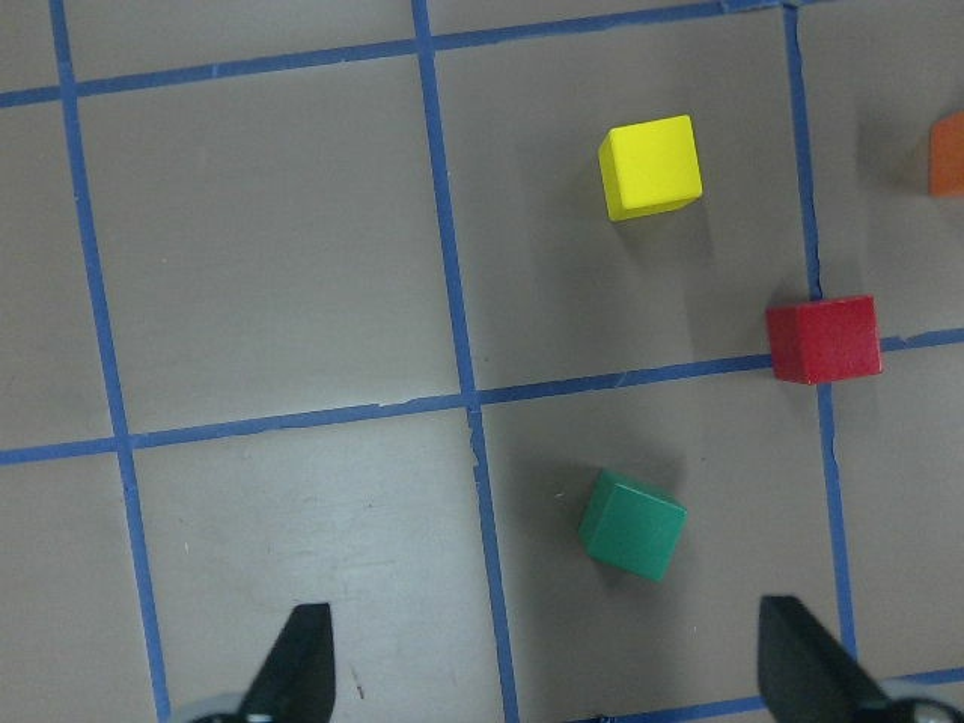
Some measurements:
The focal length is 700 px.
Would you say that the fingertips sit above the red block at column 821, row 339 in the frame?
No.
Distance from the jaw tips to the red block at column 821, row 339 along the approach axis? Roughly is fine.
272 millimetres.
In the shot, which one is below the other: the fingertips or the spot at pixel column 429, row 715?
The spot at pixel column 429, row 715.
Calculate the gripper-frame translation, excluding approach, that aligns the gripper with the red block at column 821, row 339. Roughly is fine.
Right 189 millimetres, up 42 millimetres.
